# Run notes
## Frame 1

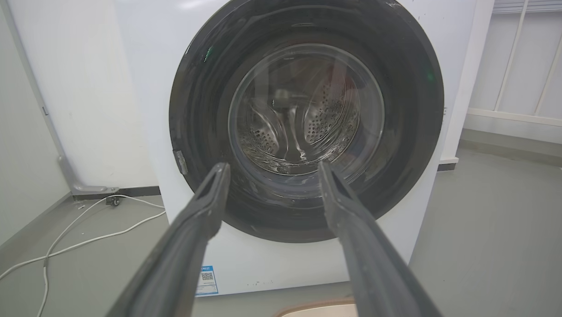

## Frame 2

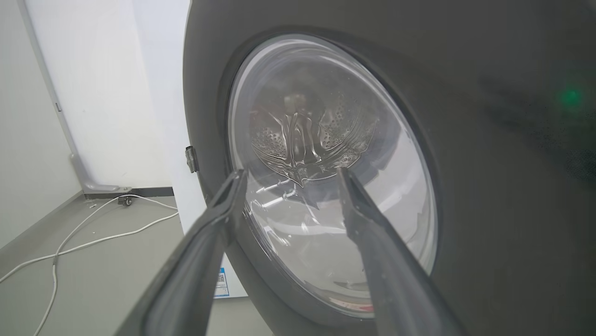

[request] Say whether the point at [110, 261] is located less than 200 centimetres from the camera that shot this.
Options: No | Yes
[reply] Yes
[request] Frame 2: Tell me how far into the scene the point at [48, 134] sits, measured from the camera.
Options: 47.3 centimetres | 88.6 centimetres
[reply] 88.6 centimetres
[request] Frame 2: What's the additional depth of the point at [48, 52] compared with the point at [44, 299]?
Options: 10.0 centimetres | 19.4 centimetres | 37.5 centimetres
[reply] 19.4 centimetres
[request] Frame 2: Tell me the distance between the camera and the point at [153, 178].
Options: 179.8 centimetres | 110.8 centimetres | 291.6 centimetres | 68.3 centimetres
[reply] 110.8 centimetres
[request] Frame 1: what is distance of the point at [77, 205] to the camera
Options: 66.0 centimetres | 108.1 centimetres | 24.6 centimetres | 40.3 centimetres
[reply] 108.1 centimetres
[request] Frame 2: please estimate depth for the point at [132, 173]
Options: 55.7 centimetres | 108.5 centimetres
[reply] 108.5 centimetres
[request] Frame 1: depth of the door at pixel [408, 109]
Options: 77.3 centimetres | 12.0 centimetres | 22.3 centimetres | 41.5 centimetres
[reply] 41.5 centimetres
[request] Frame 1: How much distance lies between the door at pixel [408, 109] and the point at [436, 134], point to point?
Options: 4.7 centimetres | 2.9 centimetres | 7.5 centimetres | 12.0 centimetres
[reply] 7.5 centimetres
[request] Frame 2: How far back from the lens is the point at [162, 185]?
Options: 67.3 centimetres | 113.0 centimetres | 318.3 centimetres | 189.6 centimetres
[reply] 113.0 centimetres
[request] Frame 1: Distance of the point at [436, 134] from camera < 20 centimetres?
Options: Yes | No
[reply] No
